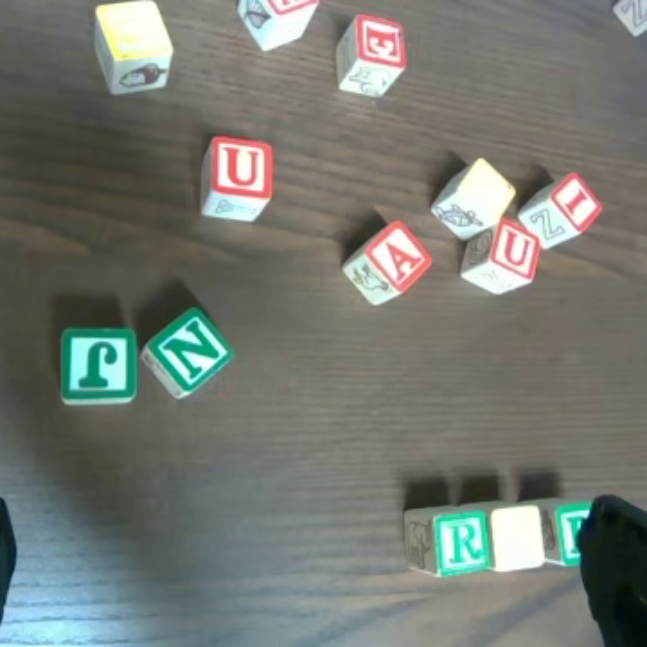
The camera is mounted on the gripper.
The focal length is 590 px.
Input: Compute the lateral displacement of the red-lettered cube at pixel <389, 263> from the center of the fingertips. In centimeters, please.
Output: 5.0 cm to the right
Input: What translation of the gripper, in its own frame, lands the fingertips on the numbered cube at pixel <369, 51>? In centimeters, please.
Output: 4.3 cm to the right; 6.6 cm up; 28.8 cm forward
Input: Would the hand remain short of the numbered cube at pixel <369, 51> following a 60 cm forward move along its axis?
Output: no
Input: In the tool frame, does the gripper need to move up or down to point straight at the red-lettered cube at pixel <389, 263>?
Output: down
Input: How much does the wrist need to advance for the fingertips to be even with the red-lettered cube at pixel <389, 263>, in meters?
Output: 0.214 m
